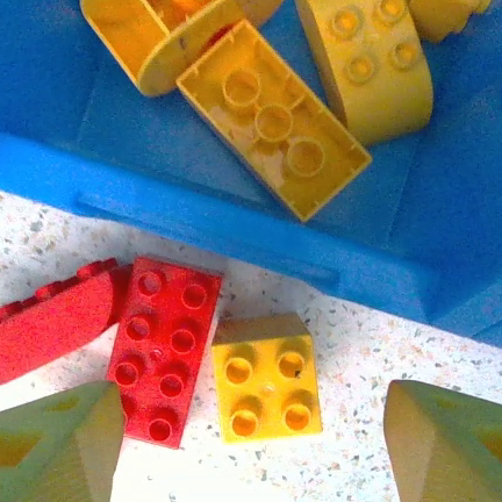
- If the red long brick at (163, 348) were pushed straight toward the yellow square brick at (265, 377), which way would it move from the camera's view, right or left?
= right
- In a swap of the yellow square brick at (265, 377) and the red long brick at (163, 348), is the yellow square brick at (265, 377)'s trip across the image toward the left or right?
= left
